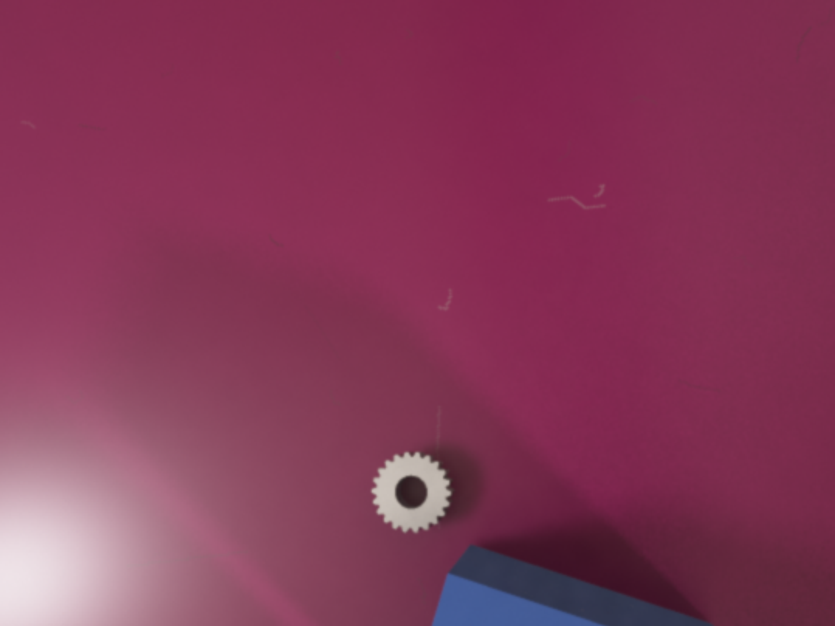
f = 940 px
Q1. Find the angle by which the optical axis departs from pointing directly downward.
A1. 11°

